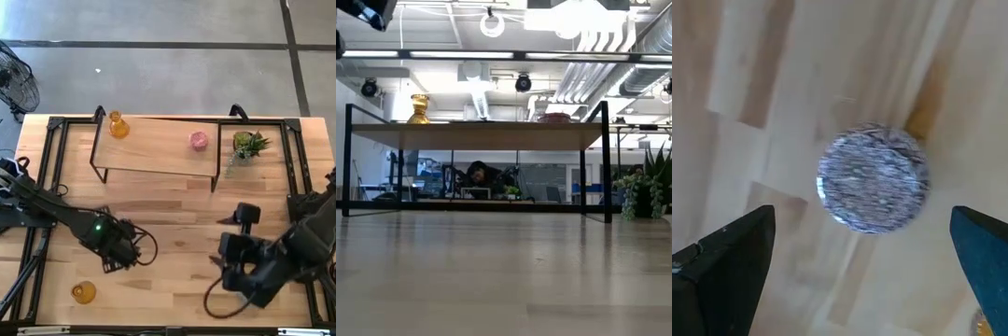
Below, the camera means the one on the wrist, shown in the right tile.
Straight-line range from the fingertips to the small round patterned holder at (873,177): 2.4 inches.
